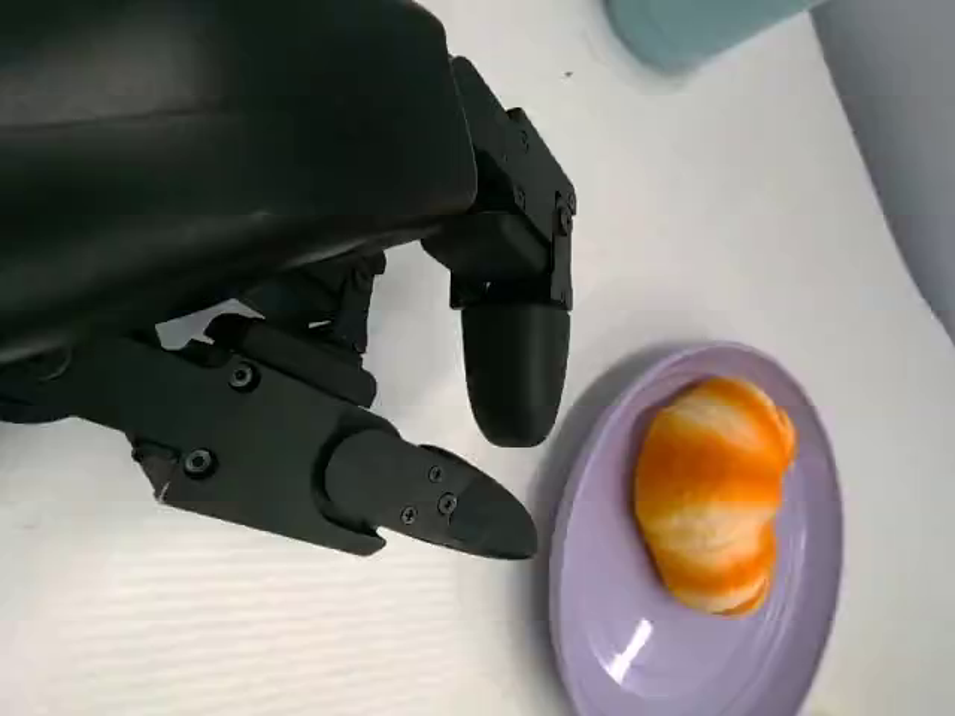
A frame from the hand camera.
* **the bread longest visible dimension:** 4 inches
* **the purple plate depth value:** 11 inches
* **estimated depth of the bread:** 10 inches
